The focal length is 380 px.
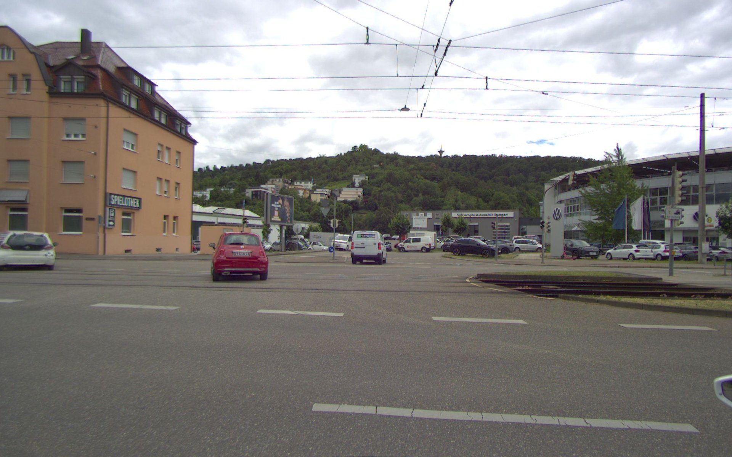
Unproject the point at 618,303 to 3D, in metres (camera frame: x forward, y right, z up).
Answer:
(7.51, 4.99, -1.40)

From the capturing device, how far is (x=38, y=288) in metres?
7.35

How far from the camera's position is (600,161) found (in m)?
51.8

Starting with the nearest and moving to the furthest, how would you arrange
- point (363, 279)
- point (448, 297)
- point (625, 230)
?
point (448, 297)
point (363, 279)
point (625, 230)

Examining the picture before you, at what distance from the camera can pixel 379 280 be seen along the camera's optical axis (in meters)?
10.6

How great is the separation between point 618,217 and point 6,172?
61484mm

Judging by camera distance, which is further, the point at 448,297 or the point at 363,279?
the point at 363,279

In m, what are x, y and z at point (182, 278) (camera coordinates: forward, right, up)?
(10.04, -4.97, -1.21)

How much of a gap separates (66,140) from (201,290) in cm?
2921

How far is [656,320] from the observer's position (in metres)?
6.10

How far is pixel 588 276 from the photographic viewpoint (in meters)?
14.0

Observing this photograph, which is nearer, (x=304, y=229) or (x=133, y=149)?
(x=133, y=149)

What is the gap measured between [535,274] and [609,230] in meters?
40.0

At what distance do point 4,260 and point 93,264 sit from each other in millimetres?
2601

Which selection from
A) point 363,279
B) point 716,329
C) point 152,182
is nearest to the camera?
point 716,329

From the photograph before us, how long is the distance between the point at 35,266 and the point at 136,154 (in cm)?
2327

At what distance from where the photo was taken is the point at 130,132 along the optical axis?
32.6 meters

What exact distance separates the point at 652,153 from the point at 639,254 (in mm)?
29027

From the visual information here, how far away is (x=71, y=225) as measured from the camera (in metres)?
28.6

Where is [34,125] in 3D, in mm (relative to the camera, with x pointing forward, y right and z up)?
(28246, -25156, 7688)

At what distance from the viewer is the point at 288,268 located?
14.7m

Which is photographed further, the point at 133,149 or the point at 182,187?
the point at 182,187

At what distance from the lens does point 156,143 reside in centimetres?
3625
